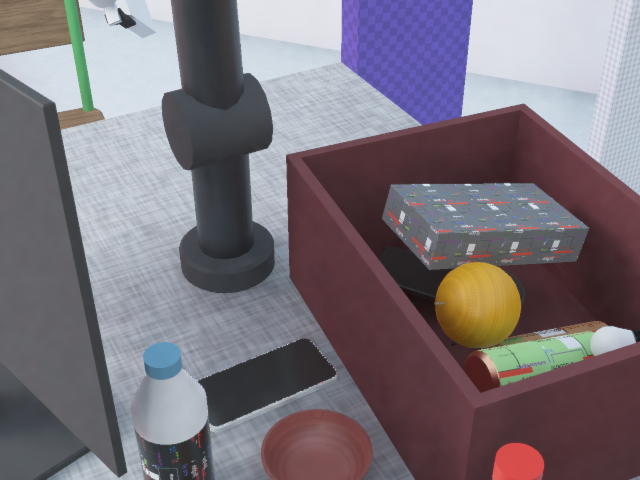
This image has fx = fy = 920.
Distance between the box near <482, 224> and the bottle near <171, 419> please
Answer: About 34.4 centimeters.
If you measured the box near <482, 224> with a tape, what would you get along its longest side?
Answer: About 19.7 centimeters.
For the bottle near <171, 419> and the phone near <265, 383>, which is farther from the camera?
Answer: The phone.
